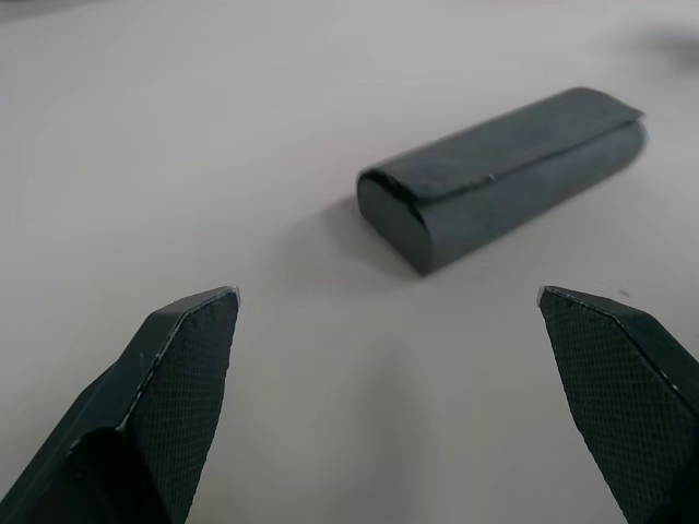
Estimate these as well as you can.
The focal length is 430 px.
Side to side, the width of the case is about 5.5 cm.
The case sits 19.1 cm from the camera.
